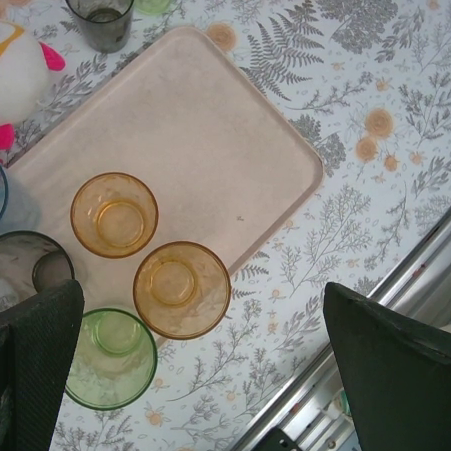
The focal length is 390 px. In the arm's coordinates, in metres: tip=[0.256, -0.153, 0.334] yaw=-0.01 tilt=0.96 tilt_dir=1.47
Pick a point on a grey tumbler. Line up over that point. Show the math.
Grey tumbler: at (20, 274)
Spot straight below the gripper: (172, 278)
Offset right in the picture: about -0.163 m
Offset up in the picture: about 0.004 m
Picture right, in the arm's axes = (cos(yaw), sin(yaw)) = (cos(-0.01), sin(-0.01)) = (1.000, -0.010)
Picture up, in the arm's axes = (-sin(yaw), cos(yaw)) = (0.010, 1.000)
Move = offset right * picture right + offset up * picture up = -0.163 * (1.000, -0.010) + 0.004 * (0.010, 1.000) = (-0.163, 0.006) m
New position = tip + move = (0.256, -0.153) + (-0.163, 0.006) = (0.093, -0.147) m
Distance to move = sqrt((-0.163)^2 + 0.006^2) = 0.163 m
Lined up before moving (within 0.02 m)? 0.163 >= 0.02, so no
